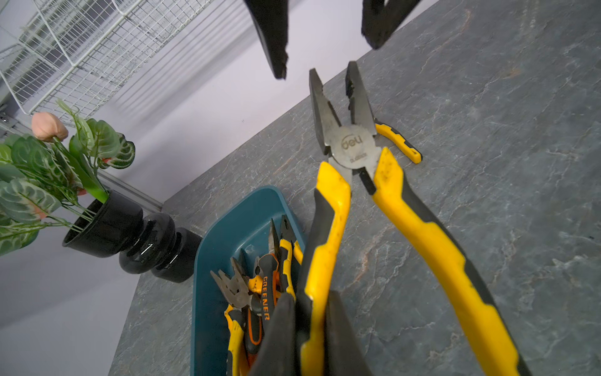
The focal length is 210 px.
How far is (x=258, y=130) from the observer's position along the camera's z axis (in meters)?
0.613

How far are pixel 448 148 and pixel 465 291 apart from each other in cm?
25.6

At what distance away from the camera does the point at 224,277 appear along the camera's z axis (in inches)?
11.67

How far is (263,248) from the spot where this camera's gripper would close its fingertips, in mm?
263

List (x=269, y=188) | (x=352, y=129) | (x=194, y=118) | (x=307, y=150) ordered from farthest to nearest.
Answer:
(x=194, y=118) > (x=307, y=150) > (x=269, y=188) > (x=352, y=129)

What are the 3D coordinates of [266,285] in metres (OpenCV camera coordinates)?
(-0.042, 0.108, 0.242)

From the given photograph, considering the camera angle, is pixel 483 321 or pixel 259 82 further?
pixel 259 82

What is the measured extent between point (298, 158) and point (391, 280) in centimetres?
27.3

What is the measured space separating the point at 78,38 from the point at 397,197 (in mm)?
607

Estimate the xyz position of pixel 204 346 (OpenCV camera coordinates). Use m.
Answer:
(-0.113, 0.173, 0.243)

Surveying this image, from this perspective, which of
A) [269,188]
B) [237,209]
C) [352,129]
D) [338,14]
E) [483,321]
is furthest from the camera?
[338,14]

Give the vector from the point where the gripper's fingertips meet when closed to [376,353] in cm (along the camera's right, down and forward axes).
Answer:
(7.0, 10.2, 10.9)

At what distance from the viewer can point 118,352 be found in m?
0.402

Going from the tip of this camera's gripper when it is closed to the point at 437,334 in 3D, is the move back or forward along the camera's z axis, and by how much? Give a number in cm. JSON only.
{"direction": "forward", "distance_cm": 9.5}

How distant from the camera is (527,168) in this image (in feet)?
0.724

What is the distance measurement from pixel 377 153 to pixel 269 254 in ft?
0.710

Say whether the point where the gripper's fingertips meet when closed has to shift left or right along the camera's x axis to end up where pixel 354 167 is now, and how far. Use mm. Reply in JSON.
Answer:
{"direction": "right", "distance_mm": 22}

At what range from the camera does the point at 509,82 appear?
0.927 ft

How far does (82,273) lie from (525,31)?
94.6cm

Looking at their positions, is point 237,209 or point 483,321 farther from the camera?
point 237,209

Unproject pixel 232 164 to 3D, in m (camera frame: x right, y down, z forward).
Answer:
(-0.189, -0.050, 0.565)

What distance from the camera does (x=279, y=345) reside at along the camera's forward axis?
0.061m

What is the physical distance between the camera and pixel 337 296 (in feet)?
0.265

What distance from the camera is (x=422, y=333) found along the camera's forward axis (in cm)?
19.5

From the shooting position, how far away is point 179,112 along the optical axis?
0.546m

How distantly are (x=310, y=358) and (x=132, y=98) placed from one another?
65.3 centimetres

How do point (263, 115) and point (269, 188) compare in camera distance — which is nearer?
point (269, 188)
